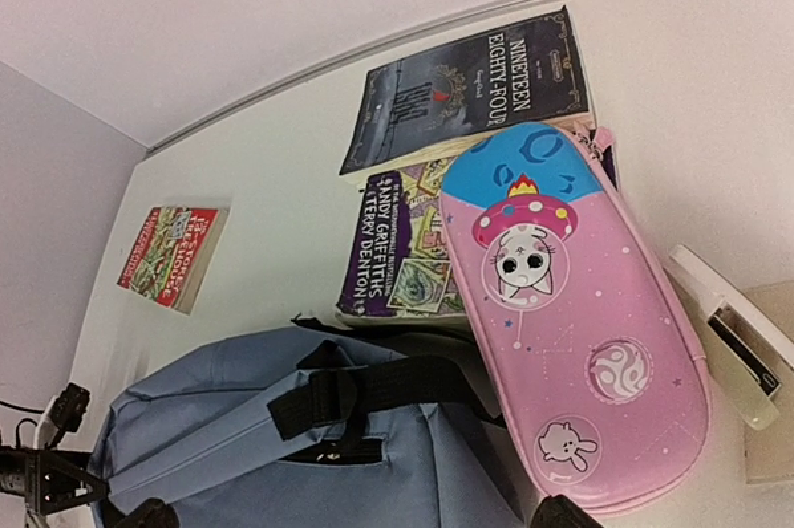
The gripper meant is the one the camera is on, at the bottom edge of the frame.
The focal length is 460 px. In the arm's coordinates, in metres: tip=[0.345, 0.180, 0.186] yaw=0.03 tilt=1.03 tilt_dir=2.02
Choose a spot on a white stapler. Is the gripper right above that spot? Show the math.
White stapler: pixel (728, 349)
Going straight down, the gripper lands at: (547, 493)
Gap right in the picture ≈ 0.112 m
Gap up in the picture ≈ 0.055 m
Picture right, in the arm's axes = (cos(yaw), sin(yaw)) = (cos(0.03), sin(0.03)) = (1.000, 0.030)
Picture up, in the arm's axes = (-sin(yaw), cos(yaw)) = (-0.030, 1.000)
Move = gap right · picture right + gap up · picture up = 0.112 · (1.000, 0.030) + 0.055 · (-0.030, 1.000) = (0.110, 0.058) m
Target = tip + move = (0.345, 0.180) + (0.110, 0.058) = (0.455, 0.238) m
Length of the move = √(0.110² + 0.058²) = 0.124 m
Lined up (within 0.02 m)? 0.124 ≥ 0.02, so no
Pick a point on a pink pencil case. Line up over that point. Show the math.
Pink pencil case: pixel (570, 349)
Going straight down, the gripper lands at: (547, 493)
Gap right in the picture ≈ 0.031 m
Gap up in the picture ≈ 0.068 m
Picture right, in the arm's axes = (cos(yaw), sin(yaw)) = (cos(0.03), sin(0.03)) = (1.000, 0.030)
Picture up, in the arm's axes = (-sin(yaw), cos(yaw)) = (-0.030, 1.000)
Move = gap right · picture right + gap up · picture up = 0.031 · (1.000, 0.030) + 0.068 · (-0.030, 1.000) = (0.029, 0.069) m
Target = tip + move = (0.345, 0.180) + (0.029, 0.069) = (0.374, 0.249) m
Length of the move = √(0.029² + 0.069²) = 0.075 m
Lined up before moving (within 0.02 m)? 0.075 ≥ 0.02, so no
